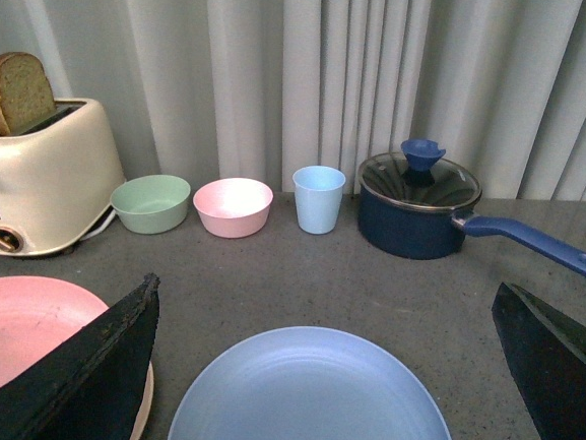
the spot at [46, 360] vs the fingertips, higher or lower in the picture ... lower
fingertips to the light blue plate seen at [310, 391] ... 31.2 cm
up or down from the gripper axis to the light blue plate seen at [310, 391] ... down
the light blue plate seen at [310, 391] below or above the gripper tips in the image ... below
